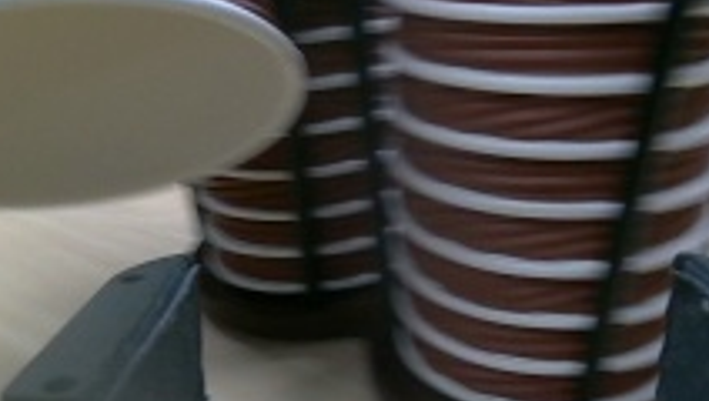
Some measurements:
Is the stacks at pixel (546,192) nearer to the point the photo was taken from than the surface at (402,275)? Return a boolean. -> true
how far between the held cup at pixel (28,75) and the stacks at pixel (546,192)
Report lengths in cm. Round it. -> Straight line: 11 centimeters.
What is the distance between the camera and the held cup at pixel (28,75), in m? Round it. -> About 0.12 meters.
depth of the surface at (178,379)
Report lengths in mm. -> It's roughly 89 millimeters from the lens.
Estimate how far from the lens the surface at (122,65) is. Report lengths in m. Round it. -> The camera is 0.13 meters from the surface at (122,65).
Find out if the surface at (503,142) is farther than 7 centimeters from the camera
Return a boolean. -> true
